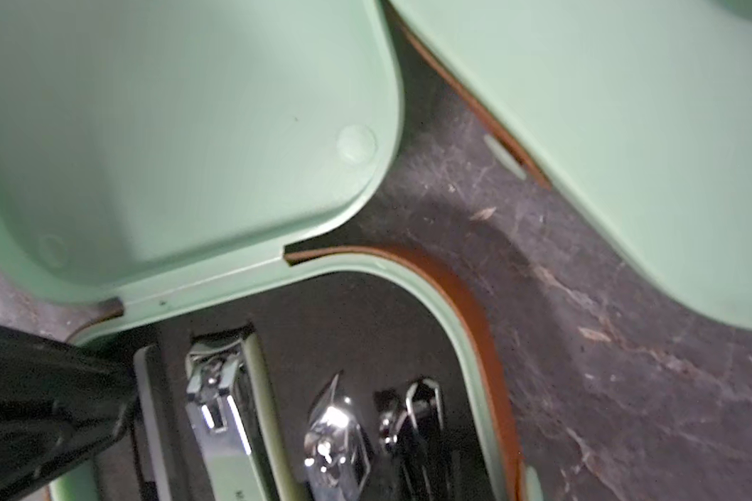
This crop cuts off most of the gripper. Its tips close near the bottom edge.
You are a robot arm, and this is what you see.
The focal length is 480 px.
1. Must the end effector translate rightward to align with the open mint-green plastic case at pixel <111, 25>? (yes/no)
no
2. quick check: the hinge at pixel <202, 283> left or right of the tool tip
left
3. Work out how the tool tip must move in its own frame to touch the small chrome nail clipper at pixel <417, 411>.
left: 0.3 cm, up: 1.0 cm, forward: 1.1 cm
4. Determine the vertical component, in the gripper camera image, of the hinge at pixel <202, 283>'s offset from the gripper's pointing line.
up: 2.8 cm
5. To have my jaws aim straight at the open mint-green plastic case at pixel <111, 25>, which way in my camera view: up or down?
up
